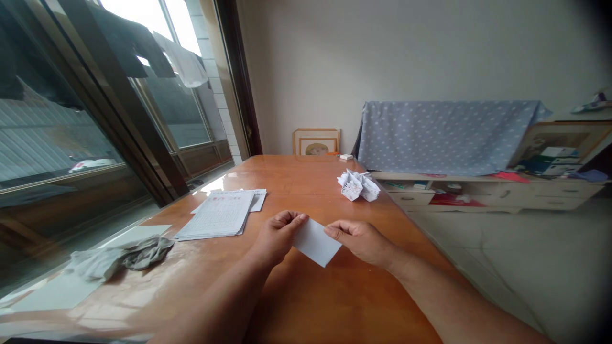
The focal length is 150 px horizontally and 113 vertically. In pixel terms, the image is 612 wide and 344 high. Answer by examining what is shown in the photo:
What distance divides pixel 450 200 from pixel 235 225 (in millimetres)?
2148

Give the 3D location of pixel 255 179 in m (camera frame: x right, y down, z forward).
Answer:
(-0.266, 0.021, 0.781)

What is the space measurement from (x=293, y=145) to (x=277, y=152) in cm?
20.2

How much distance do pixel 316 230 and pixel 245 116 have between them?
1.37 m

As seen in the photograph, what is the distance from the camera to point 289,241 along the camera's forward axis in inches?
10.54

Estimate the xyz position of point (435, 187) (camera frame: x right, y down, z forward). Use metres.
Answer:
(1.402, 0.161, 1.674)

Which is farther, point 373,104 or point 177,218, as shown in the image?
point 373,104

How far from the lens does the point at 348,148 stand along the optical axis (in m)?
1.59

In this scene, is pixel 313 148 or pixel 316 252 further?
pixel 313 148

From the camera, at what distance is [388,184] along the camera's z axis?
1570mm

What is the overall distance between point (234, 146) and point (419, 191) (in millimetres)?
1927

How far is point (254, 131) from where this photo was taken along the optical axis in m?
1.38

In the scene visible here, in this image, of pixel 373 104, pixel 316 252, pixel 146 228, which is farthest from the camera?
pixel 373 104

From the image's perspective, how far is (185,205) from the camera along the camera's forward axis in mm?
542

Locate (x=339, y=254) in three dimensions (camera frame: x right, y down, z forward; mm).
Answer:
(70, 223, 327)

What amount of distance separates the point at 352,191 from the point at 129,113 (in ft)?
2.79

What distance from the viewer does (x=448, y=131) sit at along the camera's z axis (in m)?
1.31

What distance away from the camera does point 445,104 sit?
3.850 ft

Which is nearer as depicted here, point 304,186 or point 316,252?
point 316,252

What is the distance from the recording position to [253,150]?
58.07 inches

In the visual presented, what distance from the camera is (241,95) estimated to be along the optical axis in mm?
1177

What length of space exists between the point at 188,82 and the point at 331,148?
1973mm

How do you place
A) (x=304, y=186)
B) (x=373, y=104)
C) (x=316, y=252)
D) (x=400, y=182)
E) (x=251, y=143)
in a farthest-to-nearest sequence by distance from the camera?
(x=400, y=182)
(x=251, y=143)
(x=373, y=104)
(x=304, y=186)
(x=316, y=252)
